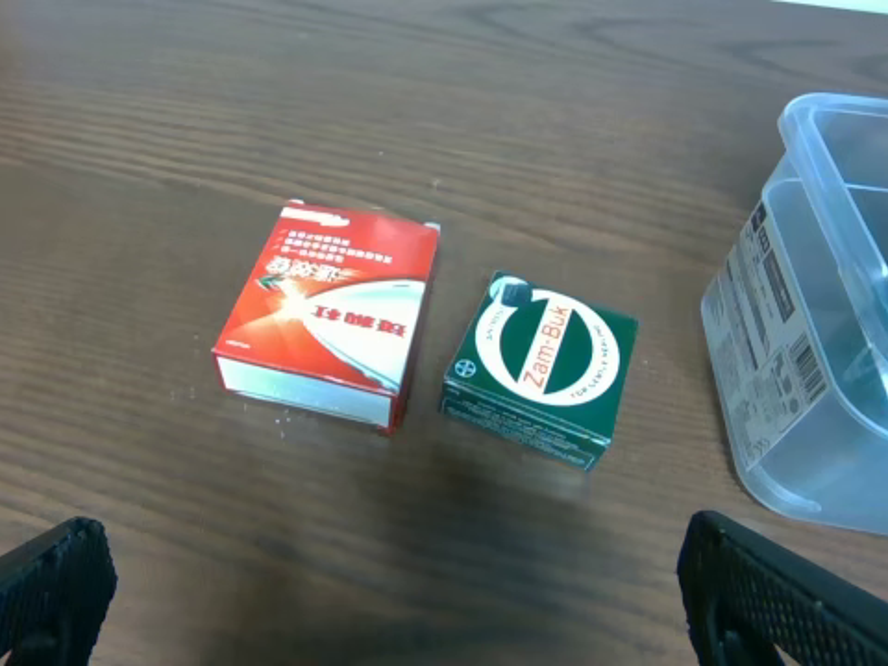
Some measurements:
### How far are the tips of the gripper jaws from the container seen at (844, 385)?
Close to 14.8 centimeters.

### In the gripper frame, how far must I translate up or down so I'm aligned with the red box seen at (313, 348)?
It's 3.1 centimeters down in the gripper's frame.

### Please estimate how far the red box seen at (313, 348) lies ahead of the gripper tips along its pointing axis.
Looks like 12.7 centimeters.

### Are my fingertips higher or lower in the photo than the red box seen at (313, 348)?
The fingertips are lower in the photo.

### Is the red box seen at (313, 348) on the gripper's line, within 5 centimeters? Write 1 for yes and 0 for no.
1

